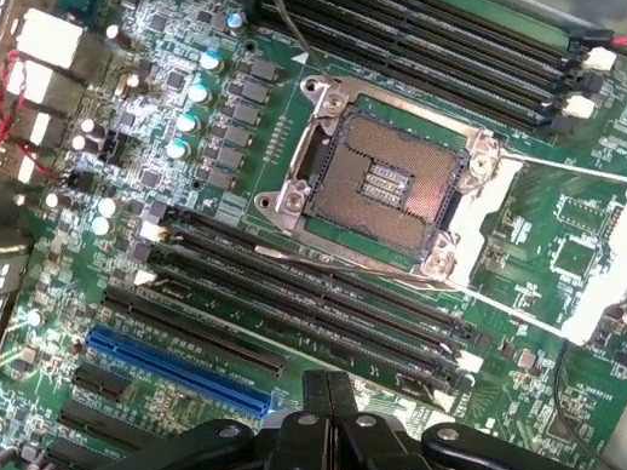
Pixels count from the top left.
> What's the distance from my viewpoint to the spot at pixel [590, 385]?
22.0 cm.
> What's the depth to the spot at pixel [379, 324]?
21.5 cm.
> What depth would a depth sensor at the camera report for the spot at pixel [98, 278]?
21.9 cm.
